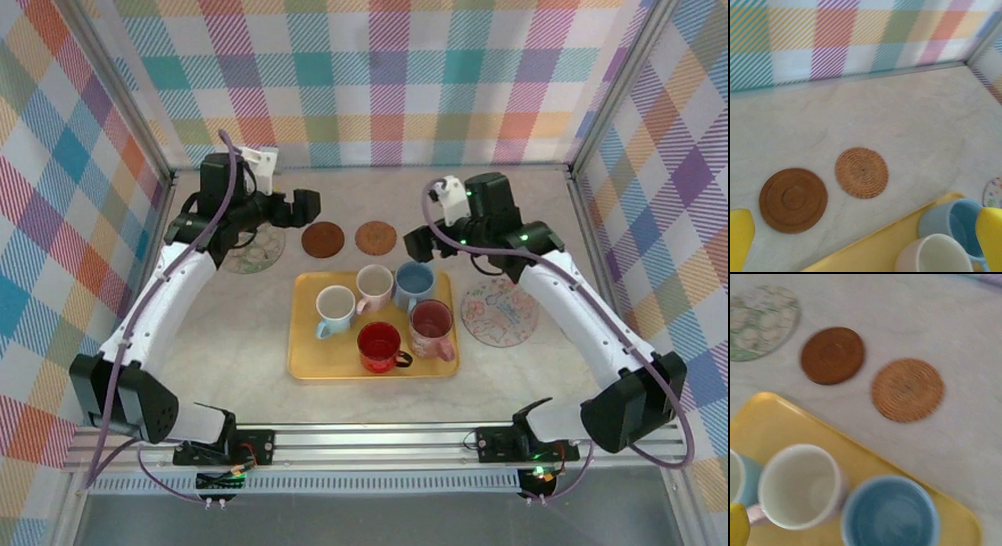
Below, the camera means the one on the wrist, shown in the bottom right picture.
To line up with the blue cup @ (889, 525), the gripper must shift right.
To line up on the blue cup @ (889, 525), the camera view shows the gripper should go down.
